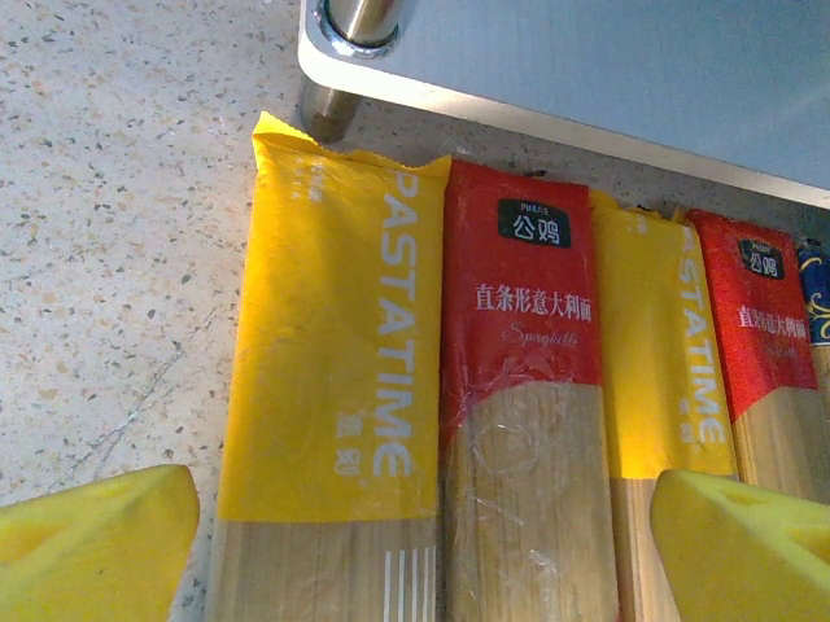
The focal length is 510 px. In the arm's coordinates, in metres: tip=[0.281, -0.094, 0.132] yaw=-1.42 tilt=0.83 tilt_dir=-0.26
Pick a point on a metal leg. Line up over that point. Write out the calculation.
Metal leg: at (361, 22)
Where the gripper would land: (313, 474)
Offset right in the picture ≈ -0.003 m
Offset up in the picture ≈ 0.152 m
Picture right, in the arm's axes = (cos(yaw), sin(yaw)) = (cos(-1.42), sin(-1.42)) = (0.150, -0.989)
Picture up, in the arm's axes = (-sin(yaw), cos(yaw)) = (0.989, 0.150)
Move = offset right × picture right + offset up × picture up = -0.003 × (0.150, -0.989) + 0.152 × (0.989, 0.150) = (0.150, 0.026) m
New position = tip + move = (0.281, -0.094) + (0.150, 0.026) = (0.431, -0.068) m
Distance to move = √(0.150² + 0.026²) = 0.152 m
Lined up already (within 0.02 m)? 0.152 ≥ 0.02, so no
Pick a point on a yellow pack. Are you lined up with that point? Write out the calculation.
Yellow pack: at (332, 441)
Where the gripper would land: (313, 474)
Offset right in the picture ≈ 0.006 m
Offset up in the picture ≈ 0.011 m
Picture right, in the arm's axes = (cos(yaw), sin(yaw)) = (cos(-1.42), sin(-1.42)) = (0.150, -0.989)
Picture up, in the arm's axes = (-sin(yaw), cos(yaw)) = (0.989, 0.150)
Move = offset right × picture right + offset up × picture up = 0.006 × (0.150, -0.989) + 0.011 × (0.989, 0.150) = (0.012, -0.004) m
New position = tip + move = (0.281, -0.094) + (0.012, -0.004) = (0.293, -0.098) m
Distance to move = √(0.012² + (-0.004)²) = 0.013 m
Lined up (within 0.02 m)? 0.013 < 0.02, so yes
